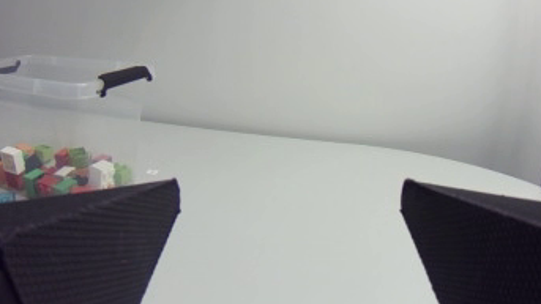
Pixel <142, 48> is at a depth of 79.0cm.
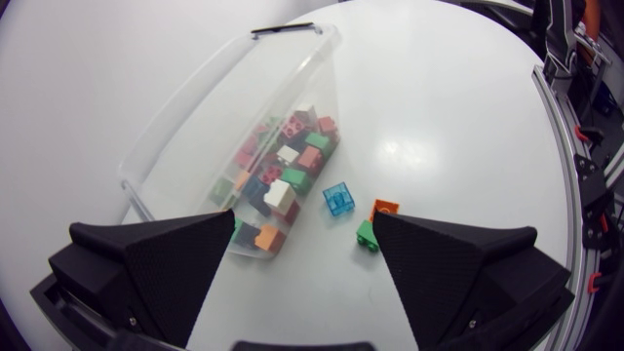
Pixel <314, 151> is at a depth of 28.9cm.
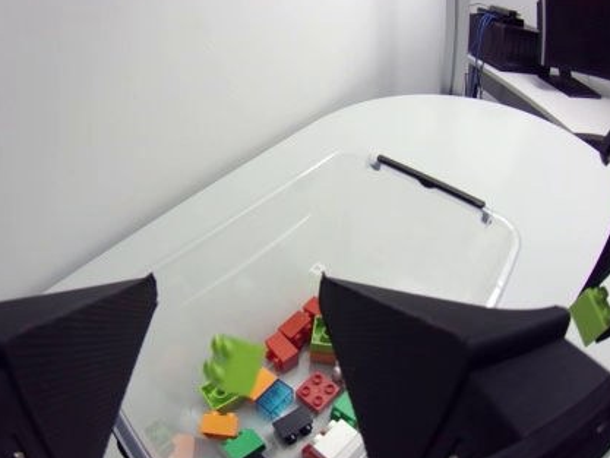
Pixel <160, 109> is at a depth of 44.5cm.
